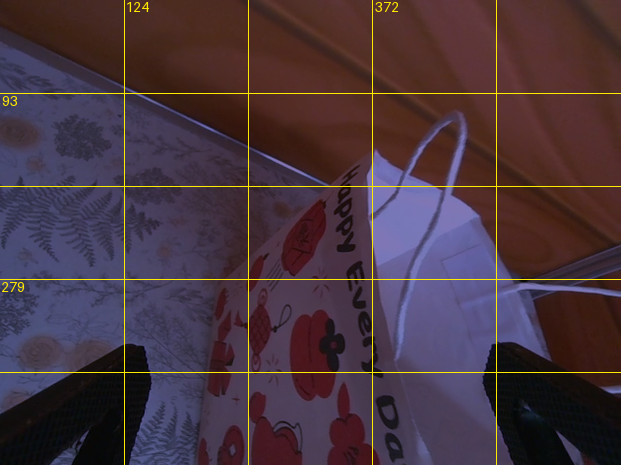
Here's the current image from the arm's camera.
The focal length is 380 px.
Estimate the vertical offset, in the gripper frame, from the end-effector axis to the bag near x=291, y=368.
12.3 cm down in the tool frame.
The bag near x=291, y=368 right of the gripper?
No.
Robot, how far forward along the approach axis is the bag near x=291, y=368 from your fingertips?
11.5 cm along the approach axis.
